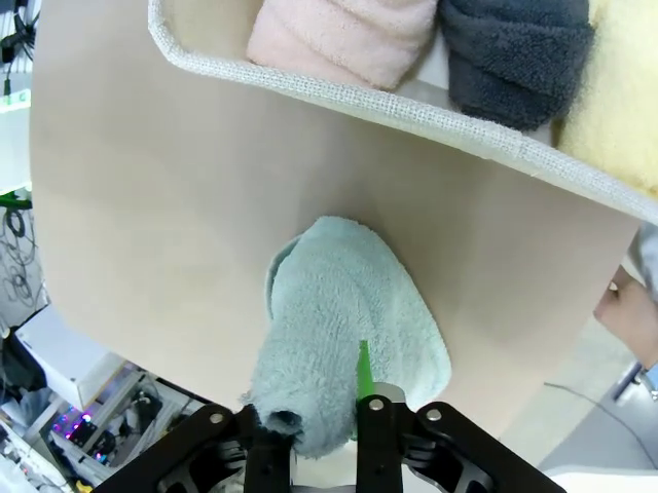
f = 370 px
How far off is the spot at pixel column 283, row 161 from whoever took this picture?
26.8 cm
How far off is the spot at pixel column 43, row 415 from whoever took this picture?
140.3 cm
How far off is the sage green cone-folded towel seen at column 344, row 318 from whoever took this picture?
12.8 cm
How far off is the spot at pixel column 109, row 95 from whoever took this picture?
27.3 cm
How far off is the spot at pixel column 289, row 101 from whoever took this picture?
24.7 cm
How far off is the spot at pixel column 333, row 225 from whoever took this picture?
25.8 cm
